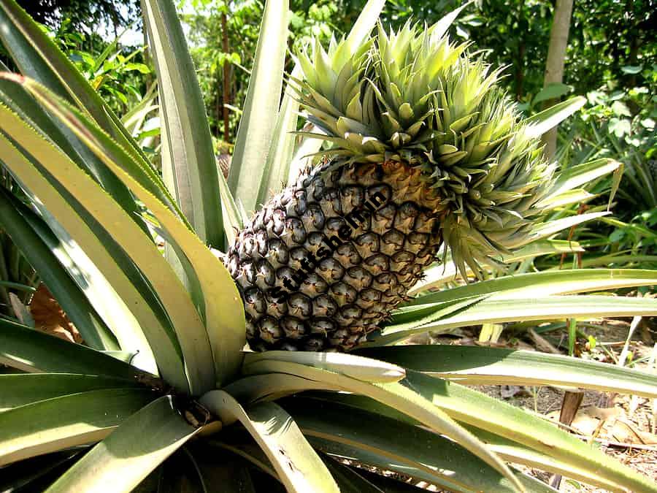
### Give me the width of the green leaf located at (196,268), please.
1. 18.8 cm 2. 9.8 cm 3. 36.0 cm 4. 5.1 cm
4.

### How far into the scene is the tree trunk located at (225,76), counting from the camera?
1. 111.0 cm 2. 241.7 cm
2.

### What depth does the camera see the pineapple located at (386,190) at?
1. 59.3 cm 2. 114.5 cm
1.

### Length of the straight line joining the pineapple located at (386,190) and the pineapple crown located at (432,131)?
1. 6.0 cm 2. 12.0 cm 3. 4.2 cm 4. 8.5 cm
1.

